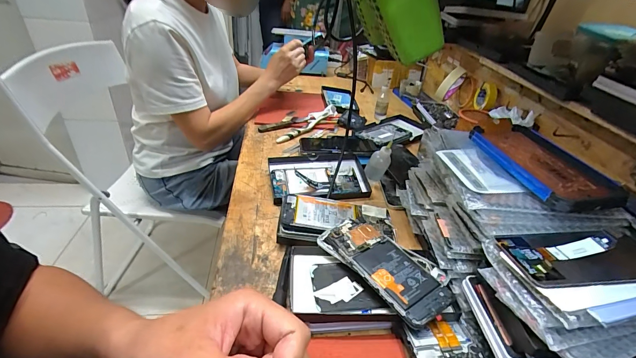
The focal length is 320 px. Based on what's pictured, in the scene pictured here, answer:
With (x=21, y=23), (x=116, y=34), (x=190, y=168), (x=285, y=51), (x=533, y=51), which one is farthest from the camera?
(x=116, y=34)

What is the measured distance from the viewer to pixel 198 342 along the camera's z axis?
18.2 centimetres

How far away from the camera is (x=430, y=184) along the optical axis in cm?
45.8

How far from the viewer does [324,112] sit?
798 mm

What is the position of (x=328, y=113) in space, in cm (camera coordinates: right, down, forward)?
(2.6, -16.6, 80.2)

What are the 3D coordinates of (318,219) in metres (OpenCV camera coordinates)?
(0.000, 0.059, 0.461)

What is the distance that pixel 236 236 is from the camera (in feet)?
1.513

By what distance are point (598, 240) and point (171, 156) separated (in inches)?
32.67

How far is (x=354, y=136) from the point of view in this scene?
2.404 ft

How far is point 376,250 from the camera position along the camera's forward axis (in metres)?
0.404

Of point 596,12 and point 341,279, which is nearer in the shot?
point 341,279

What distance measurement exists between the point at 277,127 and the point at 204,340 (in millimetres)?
609

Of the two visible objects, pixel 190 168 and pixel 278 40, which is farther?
pixel 278 40

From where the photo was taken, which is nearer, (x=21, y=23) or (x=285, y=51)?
(x=285, y=51)

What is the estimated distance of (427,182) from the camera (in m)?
0.463

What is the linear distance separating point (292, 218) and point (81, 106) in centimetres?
116.4

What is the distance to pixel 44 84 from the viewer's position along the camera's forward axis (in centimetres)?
88.9

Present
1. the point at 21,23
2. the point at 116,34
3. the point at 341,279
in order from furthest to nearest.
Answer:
1. the point at 116,34
2. the point at 21,23
3. the point at 341,279

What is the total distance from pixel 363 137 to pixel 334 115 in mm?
138

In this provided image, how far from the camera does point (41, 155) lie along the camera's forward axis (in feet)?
4.304

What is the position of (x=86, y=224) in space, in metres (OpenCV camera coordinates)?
(-0.956, 0.189, 1.311)

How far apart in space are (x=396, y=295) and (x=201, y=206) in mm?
628

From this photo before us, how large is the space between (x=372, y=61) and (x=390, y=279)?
2.820 feet
